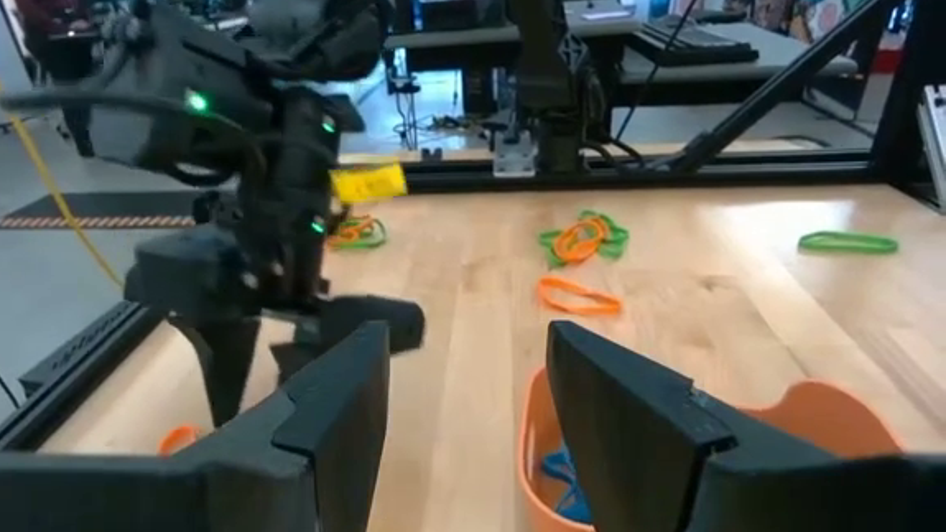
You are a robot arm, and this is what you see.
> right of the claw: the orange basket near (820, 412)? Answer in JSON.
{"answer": true}
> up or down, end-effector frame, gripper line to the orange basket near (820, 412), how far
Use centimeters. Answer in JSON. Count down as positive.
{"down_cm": 10.1}
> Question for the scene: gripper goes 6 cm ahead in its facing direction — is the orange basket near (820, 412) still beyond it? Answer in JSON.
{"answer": true}
